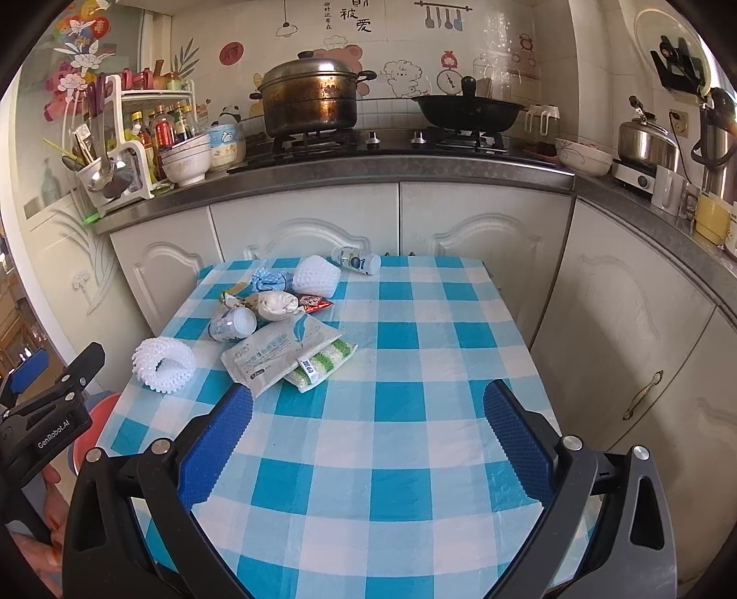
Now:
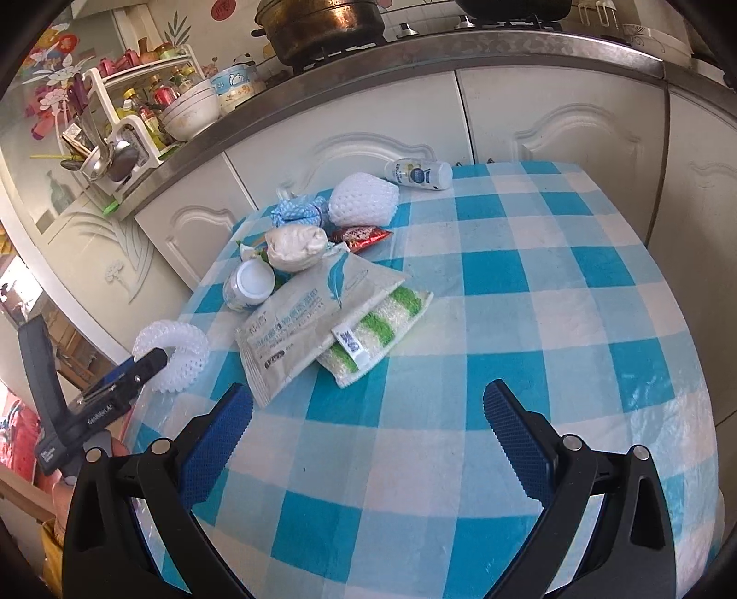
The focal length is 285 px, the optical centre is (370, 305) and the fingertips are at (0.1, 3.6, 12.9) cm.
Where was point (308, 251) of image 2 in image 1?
[287, 310]
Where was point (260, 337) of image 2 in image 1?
[245, 360]
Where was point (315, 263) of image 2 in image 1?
[287, 317]
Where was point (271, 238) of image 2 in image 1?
[264, 298]
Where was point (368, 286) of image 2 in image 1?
[320, 336]
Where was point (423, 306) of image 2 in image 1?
[350, 352]
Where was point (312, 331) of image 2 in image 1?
[283, 359]
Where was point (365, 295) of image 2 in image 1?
[318, 341]
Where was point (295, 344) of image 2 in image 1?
[272, 366]
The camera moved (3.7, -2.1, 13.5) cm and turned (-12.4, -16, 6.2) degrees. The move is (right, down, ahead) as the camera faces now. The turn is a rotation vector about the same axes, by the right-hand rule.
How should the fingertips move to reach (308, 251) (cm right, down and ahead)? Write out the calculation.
Same point in image 1: (287, 310)
Lens distortion: small
Without the rotation = (287, 310) rotated by (12.4, 16, -6.2) degrees = (366, 253)
Parallax in x = 366 − 308 = 58 px
Pixels from centre = 366 − 370 = -4 px
Depth = (focal length × move right − pixels from centre × move ahead) ÷ parallax = (285 × 3.7 − (-4) × 13.5) ÷ 58 = (1054.5 − (-54)) ÷ 58 = 1108.5 ÷ 58 = 19.1 cm
Right of the camera = (x − centre x) × depth ÷ focal length = (308 − 370) × 19.1 ÷ 285 = -4.2 cm
Down from the camera = (y − centre y) × depth ÷ focal length = (251 − 305) × 19.1 ÷ 285 = -3.6 cm
Offset = (right, down, depth) − fingertips = (-4.2, -3.6, 19.1) − (0.1, 3.6, 12.9) = (-4.3, -7.2, 6.2) cm
Would the fingertips close on that exact spot? no
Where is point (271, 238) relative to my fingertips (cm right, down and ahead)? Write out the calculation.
Same point in image 1: (264, 298)
Lens distortion: small
Without the rotation = (264, 298) rotated by (12.4, 16, -6.2) degrees = (343, 244)
Parallax in x = 343 − 271 = 72 px
Pixels from centre = 343 − 370 = -27 px
Depth = (focal length × move right − pixels from centre × move ahead) ÷ parallax = (285 × 3.7 − (-27) × 13.5) ÷ 72 = (1054.5 − (-364.5)) ÷ 72 = 1419 ÷ 72 = 19.7 cm
Right of the camera ≈ -7.2 cm
Down from the camera ≈ -4.9 cm
Offset = (right, down, depth) − fingertips = (-7.2, -4.9, 19.7) − (0.1, 3.6, 12.9) = (-7.3, -8.5, 6.8) cm
Would the fingertips close on that exact spot? no
